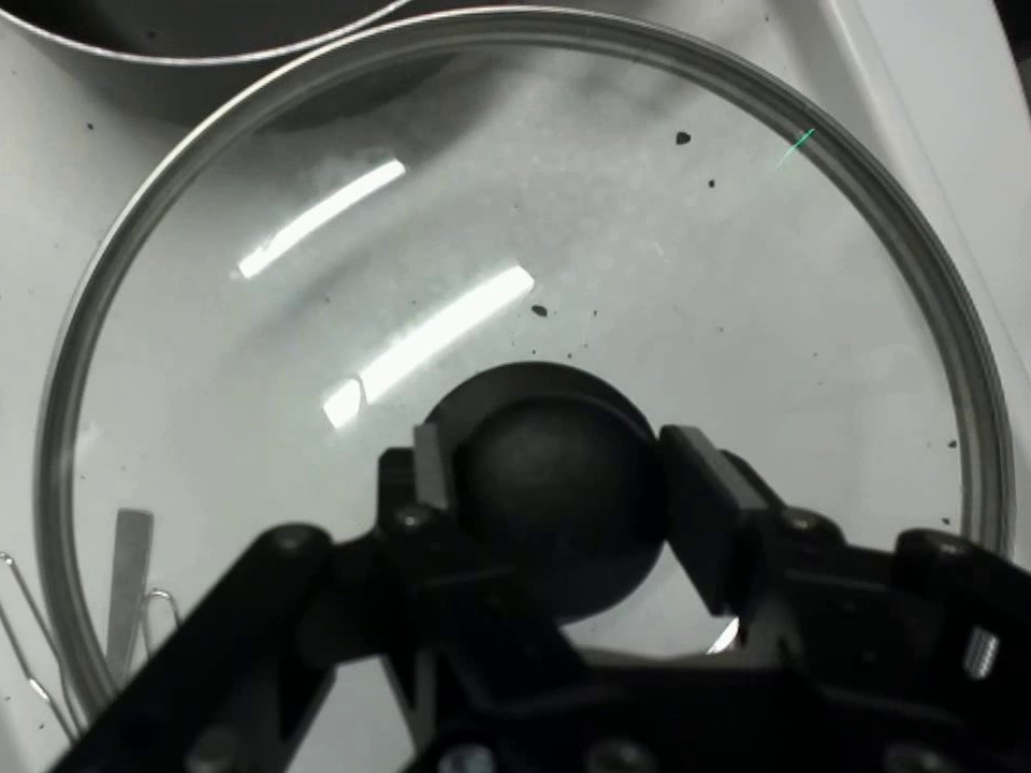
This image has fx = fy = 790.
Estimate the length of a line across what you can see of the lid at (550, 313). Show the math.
Actual span ≈ 24.5 cm
Opposite edges: (44, 405), (939, 243)
Span in pixels = √((939 − 44)² + (405 − 243)²) = 910 px
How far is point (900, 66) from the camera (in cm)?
32.3
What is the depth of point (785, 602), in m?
0.103
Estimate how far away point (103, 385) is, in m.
0.351
